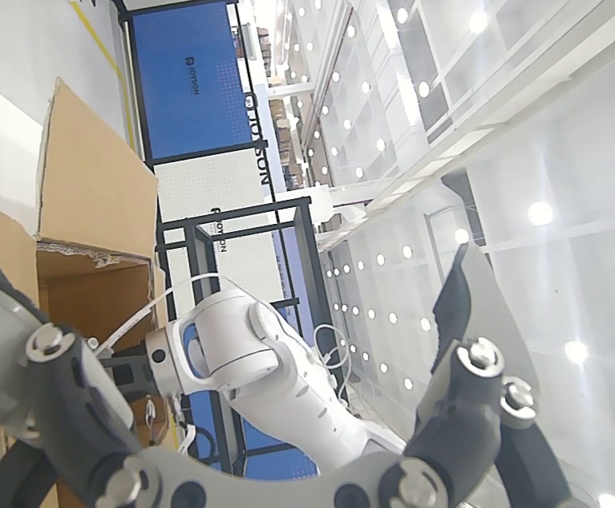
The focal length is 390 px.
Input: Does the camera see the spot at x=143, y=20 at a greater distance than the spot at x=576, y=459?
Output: no
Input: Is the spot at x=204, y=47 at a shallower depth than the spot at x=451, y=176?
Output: yes
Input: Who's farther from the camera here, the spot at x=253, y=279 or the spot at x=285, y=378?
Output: the spot at x=253, y=279
